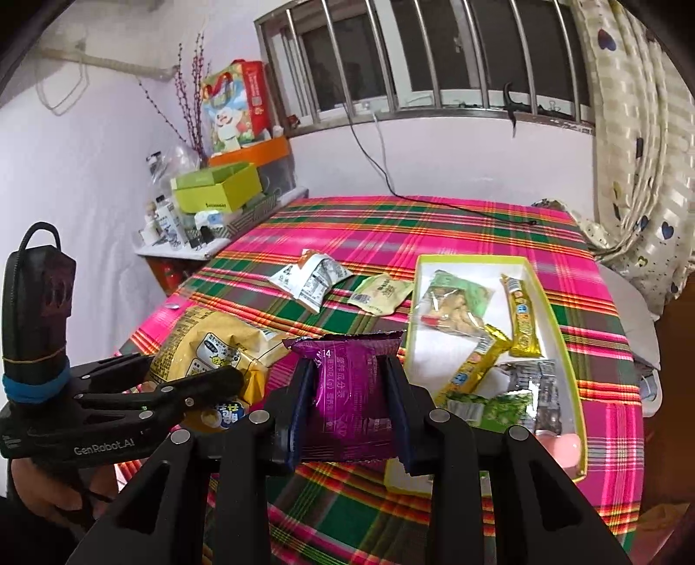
**Question:** Guess how far the yellow-green tray @ (560, 348) is from the lens.
**Answer:** 18.7 cm

**Question:** What's the camera depth reading for the purple packet @ (352, 391)?
**Answer:** 10.3 cm

**Question:** Determine the distance from the purple packet @ (352, 391) to pixel (422, 515).
**Answer:** 13.9 cm

**Question:** Is pixel (554, 309) or is pixel (273, 307) the farther one from the camera?
**Answer:** pixel (273, 307)

**Question:** Depth to pixel (401, 308), please.
**Answer:** 32.0 cm

**Question:** Measure how far the yellow-green tray @ (560, 348) and pixel (554, 309) are from each other.
**Answer:** 9.8 cm

